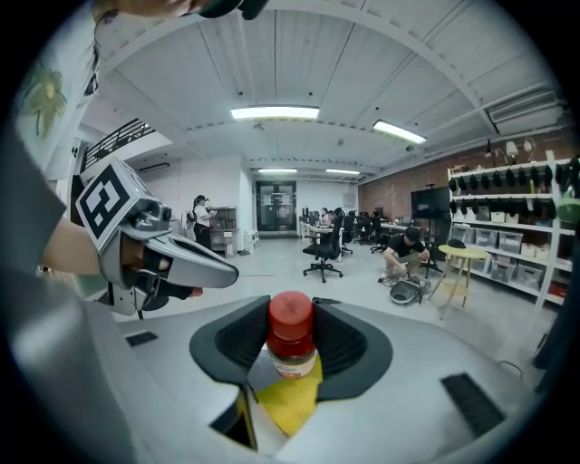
- Of the point at (x=266, y=244) and the point at (x=169, y=269), which is a longer way from the camera? Answer in a sentence.
- The point at (x=266, y=244) is farther.
- The point at (x=192, y=131) is how far from the point at (x=193, y=178)? No need to be exact. Tell me briefly.
- Looks like 1.6 meters.
- depth of the point at (x=283, y=237)
No need to be exact. Tell me briefly.
- Somewhere near 5.2 meters.
- Report the point-to-point distance between the point at (x=299, y=182) and the point at (x=341, y=216). No need to be exact. Answer in a sentence.
- I'd say 3.3 meters.
